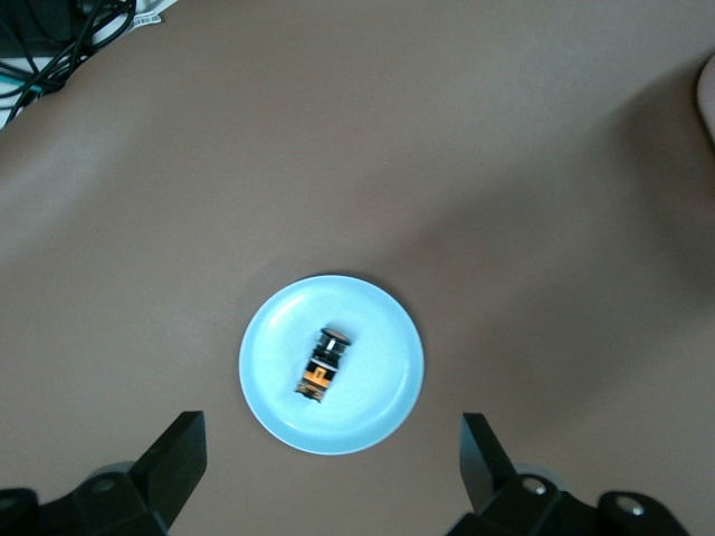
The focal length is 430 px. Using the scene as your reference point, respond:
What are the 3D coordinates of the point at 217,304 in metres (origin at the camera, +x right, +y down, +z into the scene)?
(-0.148, 0.032, 0.445)

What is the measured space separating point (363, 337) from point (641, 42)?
41.8 cm

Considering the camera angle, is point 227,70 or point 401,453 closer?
point 227,70

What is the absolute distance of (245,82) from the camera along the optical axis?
43.0 centimetres

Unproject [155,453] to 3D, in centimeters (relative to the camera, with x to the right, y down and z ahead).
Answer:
(-5.7, 5.0, 11.9)

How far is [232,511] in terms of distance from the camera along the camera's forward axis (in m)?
0.462

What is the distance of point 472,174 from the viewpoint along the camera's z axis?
0.447 m

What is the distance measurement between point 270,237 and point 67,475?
33.0cm

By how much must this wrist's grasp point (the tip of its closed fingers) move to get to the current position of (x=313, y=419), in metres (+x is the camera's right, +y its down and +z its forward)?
(-0.039, 0.091, 0.287)

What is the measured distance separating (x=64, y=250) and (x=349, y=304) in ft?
0.963

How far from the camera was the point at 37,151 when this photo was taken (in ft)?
1.399

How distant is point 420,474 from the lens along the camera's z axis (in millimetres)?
468

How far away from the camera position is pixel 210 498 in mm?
460

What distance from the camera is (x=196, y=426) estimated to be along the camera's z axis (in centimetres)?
14.1

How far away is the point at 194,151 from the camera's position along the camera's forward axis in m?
0.433

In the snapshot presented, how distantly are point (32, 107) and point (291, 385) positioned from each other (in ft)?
1.235

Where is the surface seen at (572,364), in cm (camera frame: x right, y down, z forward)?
(22.9, 10.0, 46.6)

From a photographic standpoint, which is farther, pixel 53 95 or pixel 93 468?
pixel 93 468

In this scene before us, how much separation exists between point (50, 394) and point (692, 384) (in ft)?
2.257

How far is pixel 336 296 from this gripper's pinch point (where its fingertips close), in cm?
27.7

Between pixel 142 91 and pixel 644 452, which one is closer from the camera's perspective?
pixel 142 91

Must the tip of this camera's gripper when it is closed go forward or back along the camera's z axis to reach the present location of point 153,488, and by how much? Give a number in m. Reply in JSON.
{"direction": "back", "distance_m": 0.050}

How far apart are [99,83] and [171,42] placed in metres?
0.081

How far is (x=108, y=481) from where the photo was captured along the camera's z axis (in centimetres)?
10.4

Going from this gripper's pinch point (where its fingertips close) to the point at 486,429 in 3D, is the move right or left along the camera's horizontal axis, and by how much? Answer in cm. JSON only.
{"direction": "right", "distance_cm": 5.0}
